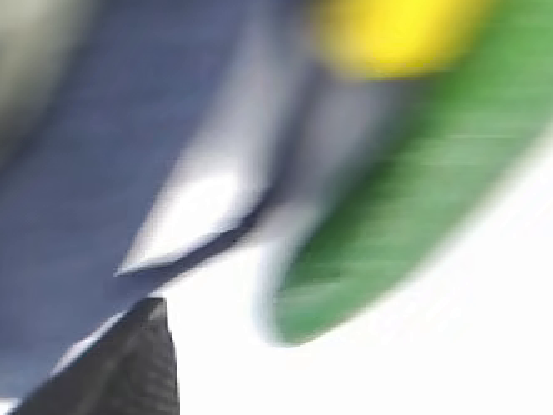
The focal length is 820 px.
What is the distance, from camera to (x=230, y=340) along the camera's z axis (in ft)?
1.361

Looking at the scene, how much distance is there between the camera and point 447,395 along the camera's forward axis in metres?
0.326

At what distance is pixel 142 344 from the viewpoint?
0.105 m

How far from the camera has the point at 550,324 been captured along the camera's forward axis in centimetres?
28.8

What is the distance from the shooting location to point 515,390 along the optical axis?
302mm

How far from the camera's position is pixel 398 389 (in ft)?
1.131

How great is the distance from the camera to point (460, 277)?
12.41 inches

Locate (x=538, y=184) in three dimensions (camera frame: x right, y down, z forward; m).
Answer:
(0.094, -0.008, 0.285)

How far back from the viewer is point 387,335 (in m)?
0.344

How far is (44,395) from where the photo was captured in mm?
94
